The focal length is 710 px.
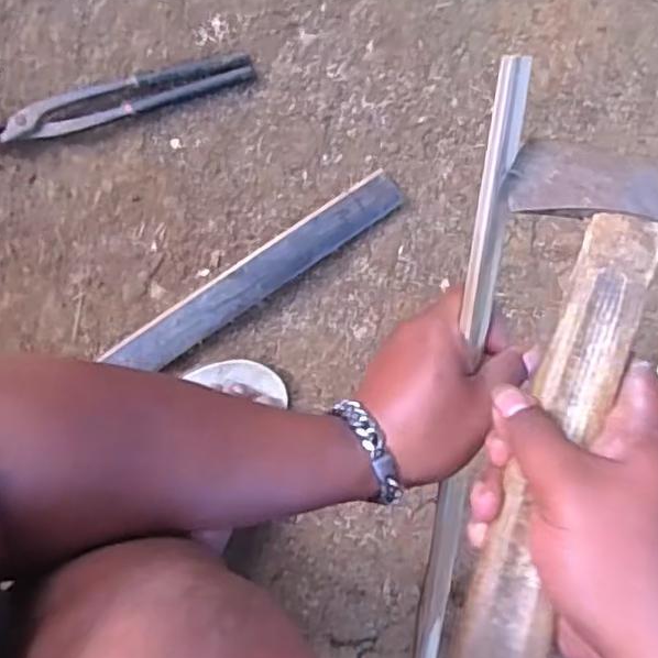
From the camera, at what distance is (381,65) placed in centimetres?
60.6

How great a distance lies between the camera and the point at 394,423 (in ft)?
1.246

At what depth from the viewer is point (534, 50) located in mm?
636

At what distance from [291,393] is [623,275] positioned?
0.335 m

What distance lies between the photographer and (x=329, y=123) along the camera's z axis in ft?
2.005

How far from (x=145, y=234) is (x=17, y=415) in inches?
14.14

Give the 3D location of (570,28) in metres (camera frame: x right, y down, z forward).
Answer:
(0.227, -0.287, 0.640)

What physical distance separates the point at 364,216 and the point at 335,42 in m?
0.158

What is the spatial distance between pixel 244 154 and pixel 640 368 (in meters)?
0.389

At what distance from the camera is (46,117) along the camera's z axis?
0.570 metres

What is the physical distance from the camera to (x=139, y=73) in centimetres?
58.4

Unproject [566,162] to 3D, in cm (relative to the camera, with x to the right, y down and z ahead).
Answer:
(12.5, -9.0, 36.5)

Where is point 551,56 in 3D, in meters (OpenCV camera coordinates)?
(0.208, -0.259, 0.639)

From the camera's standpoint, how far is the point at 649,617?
0.876 ft

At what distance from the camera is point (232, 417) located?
0.325 metres

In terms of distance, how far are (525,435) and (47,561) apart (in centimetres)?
19.5

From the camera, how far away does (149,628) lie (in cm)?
21.1
